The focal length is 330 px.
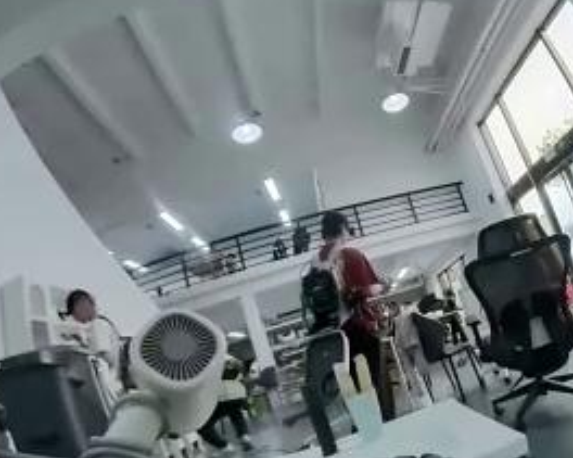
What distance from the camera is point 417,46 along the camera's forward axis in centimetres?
519.3

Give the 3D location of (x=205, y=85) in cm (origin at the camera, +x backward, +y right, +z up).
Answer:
(-644.0, -161.9, 266.3)

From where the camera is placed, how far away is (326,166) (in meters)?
7.25

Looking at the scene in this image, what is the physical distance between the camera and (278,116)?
7.23 metres

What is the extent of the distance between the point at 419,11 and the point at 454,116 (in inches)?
101.41

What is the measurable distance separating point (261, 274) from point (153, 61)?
4.12 metres

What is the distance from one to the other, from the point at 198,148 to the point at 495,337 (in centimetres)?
677.7

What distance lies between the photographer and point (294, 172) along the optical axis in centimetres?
727.0

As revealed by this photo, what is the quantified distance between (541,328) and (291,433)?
114.59 inches

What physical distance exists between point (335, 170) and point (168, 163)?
3420 millimetres

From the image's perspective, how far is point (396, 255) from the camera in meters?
6.63

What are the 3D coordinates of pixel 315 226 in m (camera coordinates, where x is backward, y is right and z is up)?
(-7.041, 0.599, 0.051)

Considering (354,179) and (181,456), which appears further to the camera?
(354,179)

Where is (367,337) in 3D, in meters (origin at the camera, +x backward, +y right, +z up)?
(-2.046, 0.508, -0.716)

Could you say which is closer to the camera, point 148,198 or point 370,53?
point 370,53

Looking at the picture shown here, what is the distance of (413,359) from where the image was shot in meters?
2.19

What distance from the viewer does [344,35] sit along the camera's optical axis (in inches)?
225.55

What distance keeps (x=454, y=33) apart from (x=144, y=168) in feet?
21.33

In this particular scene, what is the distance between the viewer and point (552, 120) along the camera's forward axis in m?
4.19

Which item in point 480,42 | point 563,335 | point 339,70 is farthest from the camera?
point 339,70

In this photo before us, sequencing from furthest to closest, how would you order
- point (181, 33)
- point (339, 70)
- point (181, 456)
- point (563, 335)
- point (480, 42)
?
1. point (339, 70)
2. point (181, 33)
3. point (480, 42)
4. point (181, 456)
5. point (563, 335)

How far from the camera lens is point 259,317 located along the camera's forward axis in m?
6.23

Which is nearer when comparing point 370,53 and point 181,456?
point 181,456
